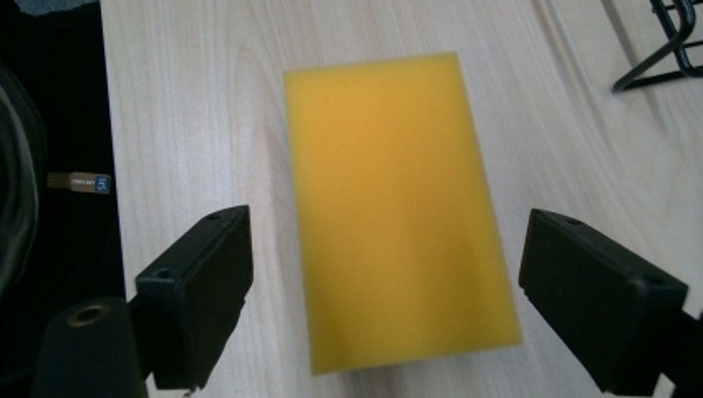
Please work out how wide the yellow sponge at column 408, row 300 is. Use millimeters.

About 68 mm across.

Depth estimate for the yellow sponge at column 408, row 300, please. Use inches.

Roughly 4.7 in.

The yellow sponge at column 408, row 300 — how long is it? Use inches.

That's around 4.2 in.

